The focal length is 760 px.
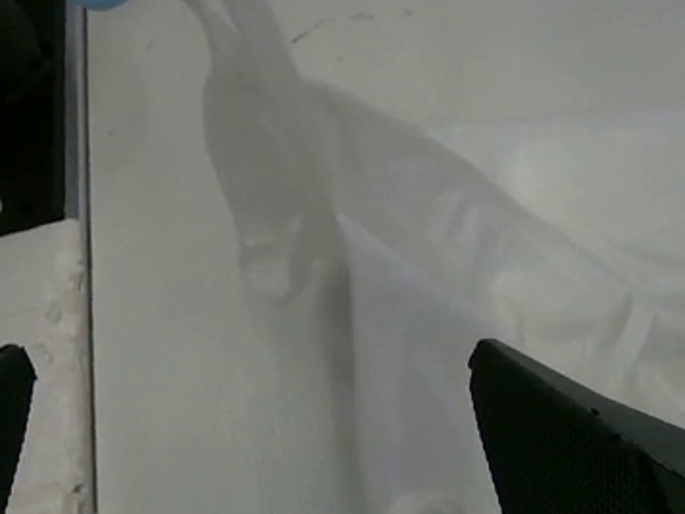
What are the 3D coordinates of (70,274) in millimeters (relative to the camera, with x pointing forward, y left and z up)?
(345, 128, -8)

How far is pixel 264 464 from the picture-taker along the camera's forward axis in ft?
0.99

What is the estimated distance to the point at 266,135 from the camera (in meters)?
0.36

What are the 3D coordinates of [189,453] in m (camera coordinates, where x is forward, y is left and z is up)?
(0.308, 0.063, -0.081)

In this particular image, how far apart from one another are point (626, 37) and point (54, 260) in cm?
27.9

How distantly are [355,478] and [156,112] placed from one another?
204 mm

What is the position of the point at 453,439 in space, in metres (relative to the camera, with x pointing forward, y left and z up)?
(0.294, -0.041, -0.069)

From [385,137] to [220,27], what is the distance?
0.11m

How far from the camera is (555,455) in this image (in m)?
0.11

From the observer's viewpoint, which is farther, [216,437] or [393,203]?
[393,203]

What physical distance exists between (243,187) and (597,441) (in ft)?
0.89

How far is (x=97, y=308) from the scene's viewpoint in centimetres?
34.0

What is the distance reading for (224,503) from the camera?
0.30 metres

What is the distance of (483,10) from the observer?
36.5 cm

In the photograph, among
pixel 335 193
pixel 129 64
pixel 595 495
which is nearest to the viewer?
pixel 595 495

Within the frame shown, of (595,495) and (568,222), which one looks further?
(568,222)

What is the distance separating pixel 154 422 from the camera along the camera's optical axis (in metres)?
0.32

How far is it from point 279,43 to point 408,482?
8.64 inches

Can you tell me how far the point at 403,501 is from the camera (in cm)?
28.8

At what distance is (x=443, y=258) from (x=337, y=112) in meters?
0.09

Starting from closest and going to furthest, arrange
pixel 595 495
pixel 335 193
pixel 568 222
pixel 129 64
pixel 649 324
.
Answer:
1. pixel 595 495
2. pixel 649 324
3. pixel 568 222
4. pixel 335 193
5. pixel 129 64

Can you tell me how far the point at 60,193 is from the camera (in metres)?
0.36

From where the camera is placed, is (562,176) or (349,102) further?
(349,102)
